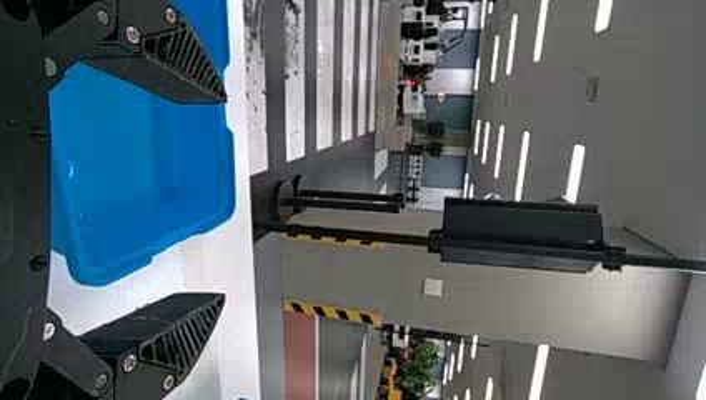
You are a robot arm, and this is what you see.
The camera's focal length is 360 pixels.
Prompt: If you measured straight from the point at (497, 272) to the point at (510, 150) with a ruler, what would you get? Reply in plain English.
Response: The direct distance between the point at (497, 272) and the point at (510, 150) works out to 532.2 centimeters.

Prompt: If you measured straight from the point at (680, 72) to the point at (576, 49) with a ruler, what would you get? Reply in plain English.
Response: The direct distance between the point at (680, 72) and the point at (576, 49) works out to 211.9 centimeters.

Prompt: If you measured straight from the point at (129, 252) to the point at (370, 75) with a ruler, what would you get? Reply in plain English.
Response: The direct distance between the point at (129, 252) and the point at (370, 75) works out to 581.9 centimeters.

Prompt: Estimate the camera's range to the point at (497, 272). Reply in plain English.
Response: From the viewpoint of this photo, the point at (497, 272) is 245.7 centimeters away.

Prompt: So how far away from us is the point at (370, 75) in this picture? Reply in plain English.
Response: The camera is separated from the point at (370, 75) by 577.9 centimeters.

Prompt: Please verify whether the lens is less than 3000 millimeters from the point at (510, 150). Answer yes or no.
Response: no

